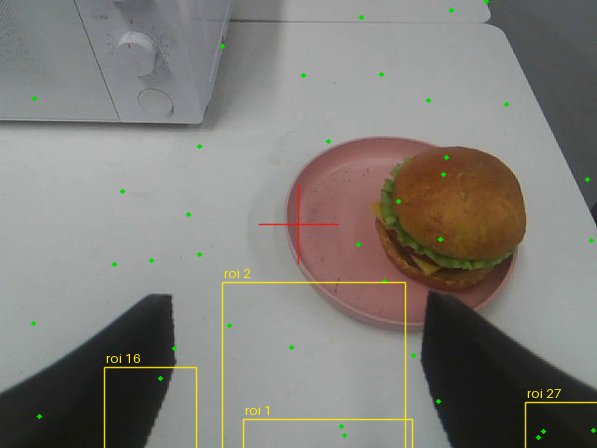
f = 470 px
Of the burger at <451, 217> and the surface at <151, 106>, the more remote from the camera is the surface at <151, 106>.
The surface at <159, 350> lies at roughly 0.106m from the camera.
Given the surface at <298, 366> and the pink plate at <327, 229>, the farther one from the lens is the pink plate at <327, 229>.
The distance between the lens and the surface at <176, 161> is 0.512m.
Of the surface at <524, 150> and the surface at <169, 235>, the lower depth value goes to the surface at <169, 235>.
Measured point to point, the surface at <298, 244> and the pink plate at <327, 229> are 0.033m apart.
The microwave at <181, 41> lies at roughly 0.445m from the camera.
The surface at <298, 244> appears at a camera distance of 0.432m.
